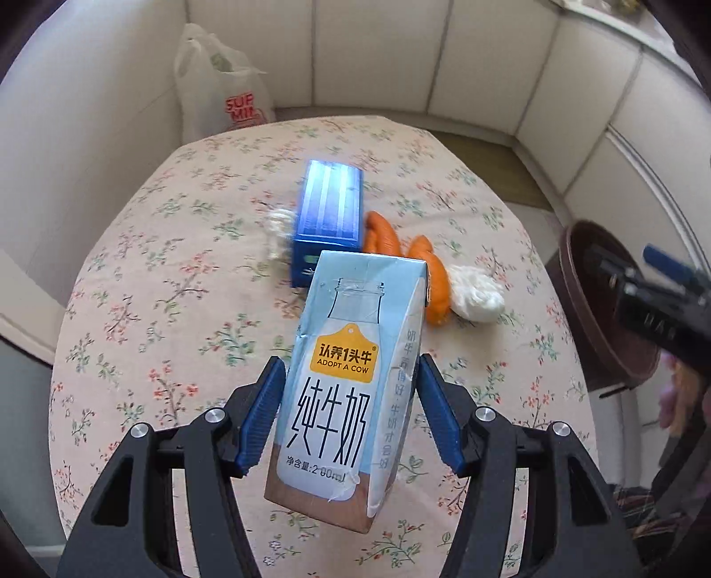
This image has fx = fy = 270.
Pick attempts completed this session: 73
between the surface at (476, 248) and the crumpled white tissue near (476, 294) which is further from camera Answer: the surface at (476, 248)
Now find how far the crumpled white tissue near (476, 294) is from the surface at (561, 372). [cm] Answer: approximately 14.0 centimetres
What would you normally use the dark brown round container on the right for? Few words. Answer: holding trash
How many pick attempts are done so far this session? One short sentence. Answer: 73 pick attempts have been completed this session.
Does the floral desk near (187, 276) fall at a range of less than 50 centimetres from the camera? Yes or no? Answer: yes
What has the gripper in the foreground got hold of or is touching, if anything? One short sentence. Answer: It has a milk carton between its blue-padded fingers.
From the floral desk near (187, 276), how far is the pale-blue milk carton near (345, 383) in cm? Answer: approximately 22.2 centimetres
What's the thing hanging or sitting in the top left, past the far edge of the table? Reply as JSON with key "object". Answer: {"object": "white plastic bag"}
